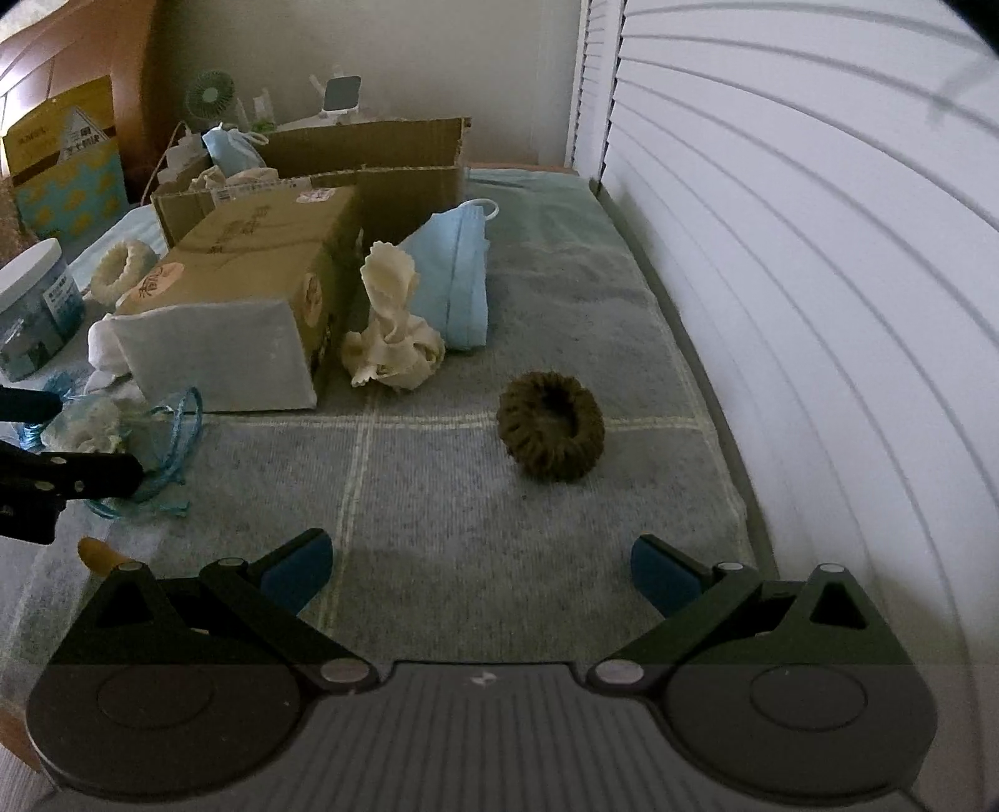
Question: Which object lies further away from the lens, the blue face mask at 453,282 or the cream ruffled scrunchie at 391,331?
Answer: The blue face mask, it's more distant.

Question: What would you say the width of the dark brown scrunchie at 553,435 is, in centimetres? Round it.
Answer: Looks like 4 cm.

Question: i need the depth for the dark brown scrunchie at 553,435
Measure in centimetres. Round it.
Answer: Approximately 16 cm.

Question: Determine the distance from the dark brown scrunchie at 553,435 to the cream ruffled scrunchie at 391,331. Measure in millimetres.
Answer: The distance is about 71 mm.

